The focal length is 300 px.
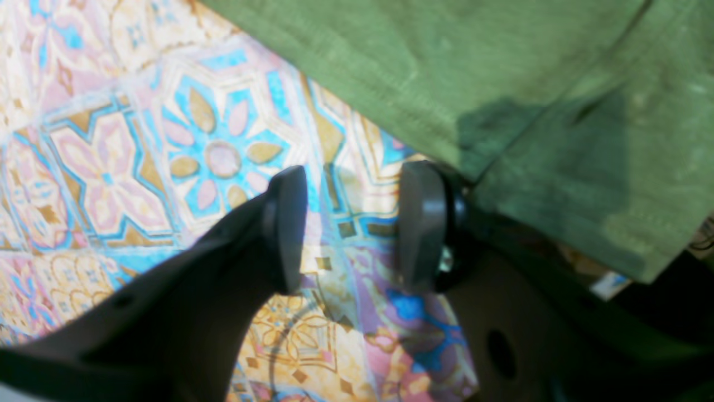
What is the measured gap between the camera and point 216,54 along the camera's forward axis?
0.401 feet

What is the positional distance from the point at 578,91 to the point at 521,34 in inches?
0.91

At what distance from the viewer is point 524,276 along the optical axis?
0.07m

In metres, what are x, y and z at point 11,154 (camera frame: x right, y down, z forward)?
(-0.256, -0.036, 0.215)

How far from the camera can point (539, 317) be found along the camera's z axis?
2.38 inches

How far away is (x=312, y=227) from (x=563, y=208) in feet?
0.31

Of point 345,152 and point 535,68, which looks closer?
point 535,68

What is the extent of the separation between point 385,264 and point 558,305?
7.7 centimetres

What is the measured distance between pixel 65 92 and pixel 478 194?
0.733 ft

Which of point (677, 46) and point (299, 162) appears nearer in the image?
point (677, 46)

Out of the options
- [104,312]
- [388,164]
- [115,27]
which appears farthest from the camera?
[115,27]

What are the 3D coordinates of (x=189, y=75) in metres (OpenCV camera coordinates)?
(-0.075, -0.056, 0.131)

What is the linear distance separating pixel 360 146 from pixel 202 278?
70 millimetres

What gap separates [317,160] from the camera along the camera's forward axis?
0.12 meters

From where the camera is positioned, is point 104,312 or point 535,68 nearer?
point 104,312

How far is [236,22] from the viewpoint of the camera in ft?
0.37

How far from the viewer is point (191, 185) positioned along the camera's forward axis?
0.507 ft

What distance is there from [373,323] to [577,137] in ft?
0.36

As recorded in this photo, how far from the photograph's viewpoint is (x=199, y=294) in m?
0.07

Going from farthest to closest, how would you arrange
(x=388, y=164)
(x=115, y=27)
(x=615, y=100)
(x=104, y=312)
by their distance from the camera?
(x=115, y=27) > (x=388, y=164) > (x=615, y=100) > (x=104, y=312)

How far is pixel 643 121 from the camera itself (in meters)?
0.08

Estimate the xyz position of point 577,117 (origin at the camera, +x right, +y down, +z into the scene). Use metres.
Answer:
(0.063, -0.025, 0.088)

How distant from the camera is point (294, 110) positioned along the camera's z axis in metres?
0.12
